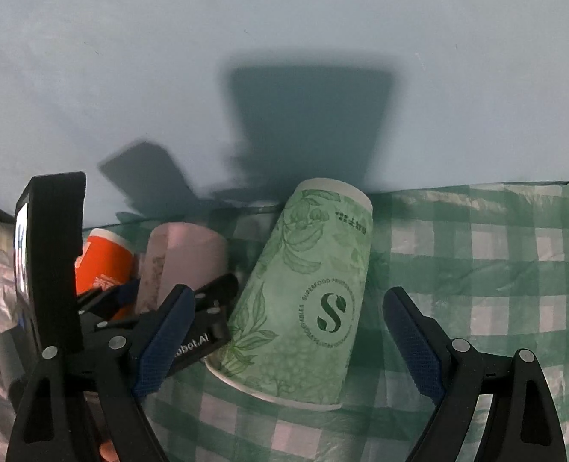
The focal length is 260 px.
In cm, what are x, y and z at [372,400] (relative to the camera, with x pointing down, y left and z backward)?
(12.2, -6.2, -15.3)

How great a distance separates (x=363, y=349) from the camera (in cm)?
17.0

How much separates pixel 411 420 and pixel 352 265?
13.0cm

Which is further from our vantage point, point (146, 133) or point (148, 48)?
point (146, 133)

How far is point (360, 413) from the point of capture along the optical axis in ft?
0.499

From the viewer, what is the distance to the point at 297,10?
0.075 m

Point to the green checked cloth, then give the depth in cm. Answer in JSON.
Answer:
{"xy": [490, 268], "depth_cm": 15.4}

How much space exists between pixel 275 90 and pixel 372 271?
0.141 meters

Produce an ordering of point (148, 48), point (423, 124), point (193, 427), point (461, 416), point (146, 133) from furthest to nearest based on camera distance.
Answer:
point (193, 427), point (146, 133), point (423, 124), point (148, 48), point (461, 416)

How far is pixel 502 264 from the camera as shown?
151mm

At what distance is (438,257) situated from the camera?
0.569ft

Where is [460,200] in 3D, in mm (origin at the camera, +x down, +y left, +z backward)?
(-24, -142, -177)

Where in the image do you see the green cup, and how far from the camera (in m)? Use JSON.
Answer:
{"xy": [307, 310], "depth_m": 0.123}

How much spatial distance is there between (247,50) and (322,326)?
13.2 centimetres

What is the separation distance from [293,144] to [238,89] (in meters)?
0.052

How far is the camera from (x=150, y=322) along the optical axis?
0.267 ft

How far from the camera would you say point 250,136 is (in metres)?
0.151

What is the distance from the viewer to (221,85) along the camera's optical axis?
0.114 metres

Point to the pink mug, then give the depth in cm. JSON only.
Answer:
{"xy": [183, 263], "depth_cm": 16.8}

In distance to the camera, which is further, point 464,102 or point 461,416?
point 464,102
